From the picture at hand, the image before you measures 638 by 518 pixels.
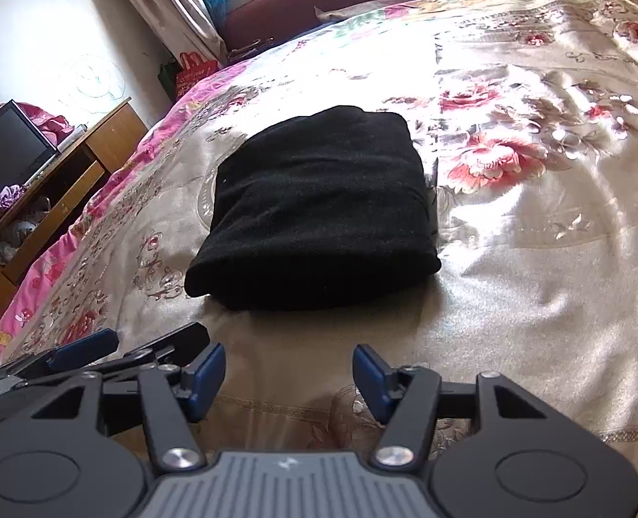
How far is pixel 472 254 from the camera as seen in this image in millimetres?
230

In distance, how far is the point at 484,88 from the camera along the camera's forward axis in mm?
387

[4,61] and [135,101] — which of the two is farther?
[135,101]

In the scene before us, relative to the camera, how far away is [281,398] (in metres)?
0.214

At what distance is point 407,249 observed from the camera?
217 mm

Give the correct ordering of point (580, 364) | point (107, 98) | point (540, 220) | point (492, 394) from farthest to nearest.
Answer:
point (107, 98) > point (540, 220) > point (580, 364) > point (492, 394)

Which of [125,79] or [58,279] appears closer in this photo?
[58,279]

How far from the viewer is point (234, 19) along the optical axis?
6.359ft

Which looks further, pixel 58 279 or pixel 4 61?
pixel 4 61

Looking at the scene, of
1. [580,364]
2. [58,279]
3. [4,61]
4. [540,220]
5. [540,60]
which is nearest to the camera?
[580,364]

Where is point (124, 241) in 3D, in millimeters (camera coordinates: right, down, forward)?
(-311, -28, 521)

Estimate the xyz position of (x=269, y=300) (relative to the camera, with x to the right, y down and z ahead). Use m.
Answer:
(-0.037, 0.031, 0.265)

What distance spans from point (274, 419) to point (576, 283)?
204mm

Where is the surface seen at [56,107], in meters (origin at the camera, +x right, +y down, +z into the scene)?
(-1.427, -0.856, 1.481)

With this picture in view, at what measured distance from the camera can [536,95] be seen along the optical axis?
1.080ft

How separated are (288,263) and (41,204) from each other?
141.4cm

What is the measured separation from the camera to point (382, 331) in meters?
0.218

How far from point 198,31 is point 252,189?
2.264 m

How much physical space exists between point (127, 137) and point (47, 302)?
45.05 inches

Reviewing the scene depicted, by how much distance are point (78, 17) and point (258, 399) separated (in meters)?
2.604

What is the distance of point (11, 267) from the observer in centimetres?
91.7

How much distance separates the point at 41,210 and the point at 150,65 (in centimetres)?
159.0

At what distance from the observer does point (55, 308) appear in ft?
1.667
